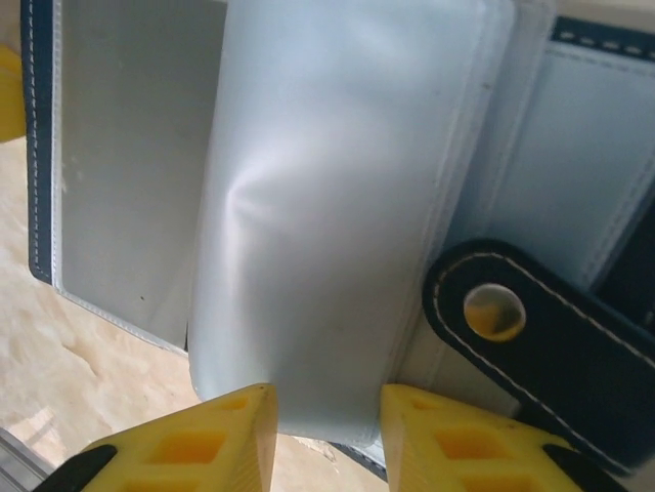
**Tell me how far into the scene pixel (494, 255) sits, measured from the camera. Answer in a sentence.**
As far as I can tell, pixel (494, 255) is 67 mm from the camera.

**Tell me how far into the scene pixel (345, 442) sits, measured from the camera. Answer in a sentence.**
As far as I can tell, pixel (345, 442) is 94 mm from the camera.

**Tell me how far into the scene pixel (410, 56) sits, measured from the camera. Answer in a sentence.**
As far as I can tell, pixel (410, 56) is 65 mm from the camera.

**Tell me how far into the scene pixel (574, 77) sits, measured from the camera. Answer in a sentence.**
As far as I can tell, pixel (574, 77) is 62 mm from the camera.

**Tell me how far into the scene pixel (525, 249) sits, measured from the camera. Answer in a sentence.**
As far as I can tell, pixel (525, 249) is 71 mm from the camera.

